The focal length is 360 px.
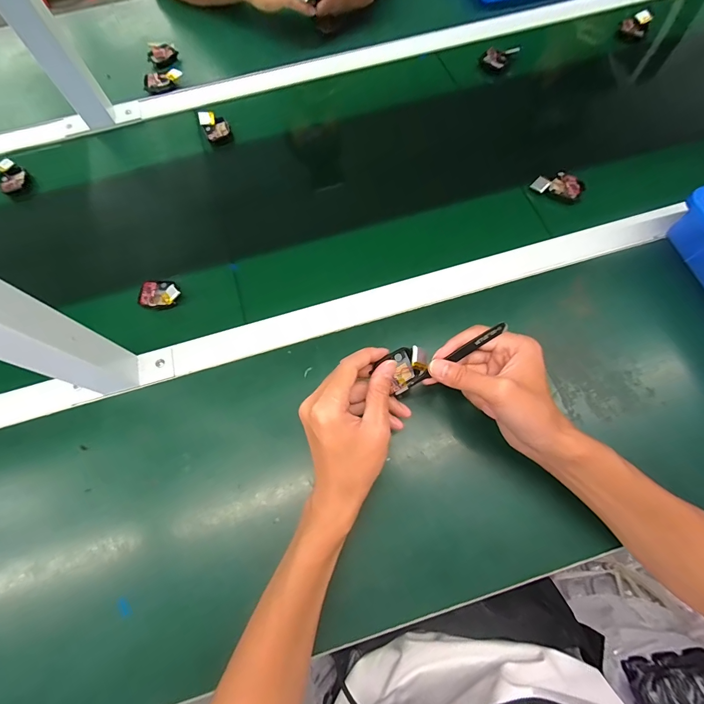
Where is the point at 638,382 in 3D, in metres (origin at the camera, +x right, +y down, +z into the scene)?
(0.317, 0.033, 0.395)

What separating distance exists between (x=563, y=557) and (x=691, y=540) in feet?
0.329

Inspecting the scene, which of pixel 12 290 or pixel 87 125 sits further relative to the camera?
pixel 87 125

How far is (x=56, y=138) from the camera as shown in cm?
55.0

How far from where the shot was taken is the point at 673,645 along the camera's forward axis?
1.929 feet

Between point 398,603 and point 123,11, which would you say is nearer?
point 398,603

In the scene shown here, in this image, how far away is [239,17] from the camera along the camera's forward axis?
2.275ft

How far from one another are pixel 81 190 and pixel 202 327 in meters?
0.326

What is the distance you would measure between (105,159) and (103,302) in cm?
28.2

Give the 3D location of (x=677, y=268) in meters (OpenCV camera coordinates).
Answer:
(0.408, -0.105, 0.448)

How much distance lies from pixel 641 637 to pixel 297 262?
827 mm

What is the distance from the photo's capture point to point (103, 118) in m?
0.538

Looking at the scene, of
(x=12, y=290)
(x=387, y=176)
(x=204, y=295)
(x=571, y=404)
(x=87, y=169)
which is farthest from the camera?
(x=387, y=176)

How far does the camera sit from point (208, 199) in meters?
0.536

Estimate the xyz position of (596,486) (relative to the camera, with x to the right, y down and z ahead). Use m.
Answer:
(0.212, 0.116, 0.309)

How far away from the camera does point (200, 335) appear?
1.433ft

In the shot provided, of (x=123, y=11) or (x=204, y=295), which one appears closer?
(x=204, y=295)

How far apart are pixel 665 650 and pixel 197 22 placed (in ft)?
4.593

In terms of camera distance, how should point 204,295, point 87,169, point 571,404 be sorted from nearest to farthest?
point 571,404
point 204,295
point 87,169

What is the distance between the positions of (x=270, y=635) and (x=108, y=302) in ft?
1.295

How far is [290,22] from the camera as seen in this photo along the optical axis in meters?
0.684

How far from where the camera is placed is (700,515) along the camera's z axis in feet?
1.002

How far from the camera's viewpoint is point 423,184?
4.017 ft
